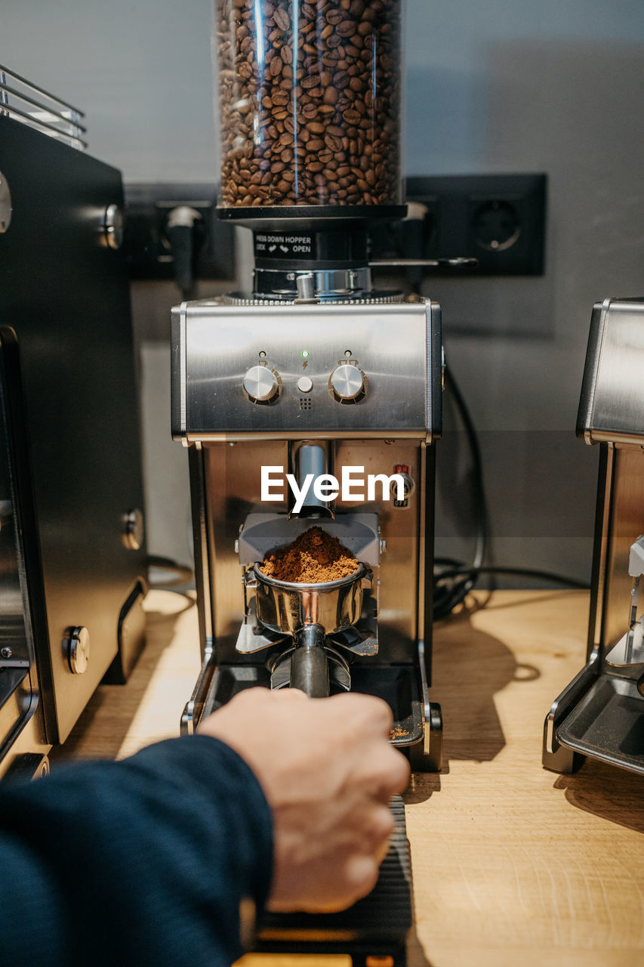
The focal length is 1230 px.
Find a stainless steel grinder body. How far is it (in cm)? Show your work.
Location: (354, 442)
Edge pixels: (292, 303), (420, 767)
Apparent span = √((420 - 292)² + (767 - 303)²) = 481 px
Physical span ≈ 28.0 cm
Depth = focal length · physical span / apparent span = 1230 · 28.0 / 481 = 71.6 cm
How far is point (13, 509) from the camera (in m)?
0.699
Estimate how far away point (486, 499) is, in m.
0.996
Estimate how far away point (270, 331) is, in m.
0.701
